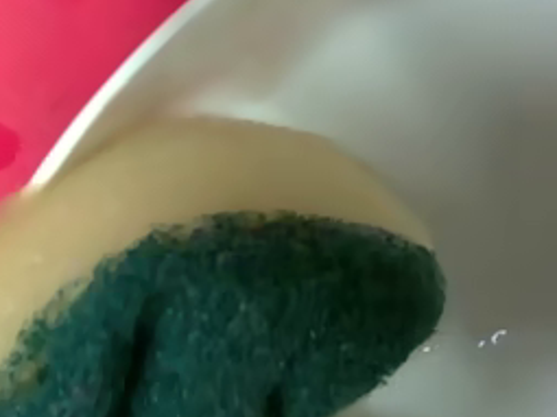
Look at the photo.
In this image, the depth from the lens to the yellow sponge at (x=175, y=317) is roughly 7 cm.
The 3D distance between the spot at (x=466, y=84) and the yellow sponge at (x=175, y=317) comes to 5 cm.
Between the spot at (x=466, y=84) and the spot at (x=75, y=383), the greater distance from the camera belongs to the spot at (x=466, y=84).
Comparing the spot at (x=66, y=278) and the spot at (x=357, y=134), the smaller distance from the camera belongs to the spot at (x=66, y=278).
